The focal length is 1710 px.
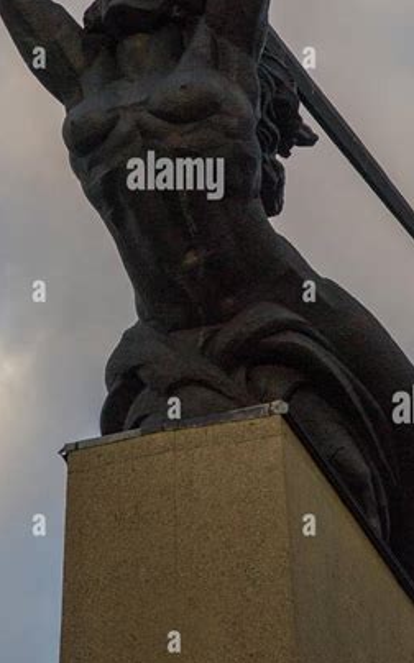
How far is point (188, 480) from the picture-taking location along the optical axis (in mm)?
7800

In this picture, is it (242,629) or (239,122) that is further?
(239,122)

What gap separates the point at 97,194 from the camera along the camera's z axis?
902cm

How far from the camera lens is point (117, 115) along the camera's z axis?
8.99 meters

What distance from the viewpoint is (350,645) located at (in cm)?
784

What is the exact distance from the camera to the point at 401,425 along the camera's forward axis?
9.44 metres

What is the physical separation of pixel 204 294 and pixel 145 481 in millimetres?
1453

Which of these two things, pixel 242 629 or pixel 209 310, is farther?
pixel 209 310

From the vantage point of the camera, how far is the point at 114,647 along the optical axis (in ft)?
24.5

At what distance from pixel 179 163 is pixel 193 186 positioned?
14cm

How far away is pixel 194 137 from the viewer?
8828mm

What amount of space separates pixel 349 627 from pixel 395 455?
5.71 feet

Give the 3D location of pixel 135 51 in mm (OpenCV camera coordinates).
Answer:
(-397, -1555, 9412)

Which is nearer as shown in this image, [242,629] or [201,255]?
[242,629]

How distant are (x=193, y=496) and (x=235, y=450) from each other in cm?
28

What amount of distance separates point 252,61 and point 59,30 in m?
1.17

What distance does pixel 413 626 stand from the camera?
29.8 feet

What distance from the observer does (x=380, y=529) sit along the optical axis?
9.12 m

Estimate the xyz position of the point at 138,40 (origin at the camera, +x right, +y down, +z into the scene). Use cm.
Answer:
(-38, -163, 945)

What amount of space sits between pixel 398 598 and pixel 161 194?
242 cm

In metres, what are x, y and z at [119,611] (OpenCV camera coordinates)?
(-0.39, 1.23, 7.58)
